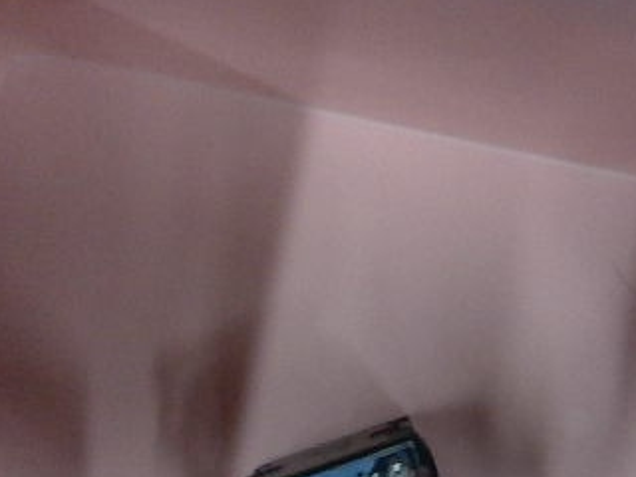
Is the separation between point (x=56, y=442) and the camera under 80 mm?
No

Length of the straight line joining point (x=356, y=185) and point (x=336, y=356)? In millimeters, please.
34 mm

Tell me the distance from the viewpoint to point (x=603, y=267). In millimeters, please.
178 mm

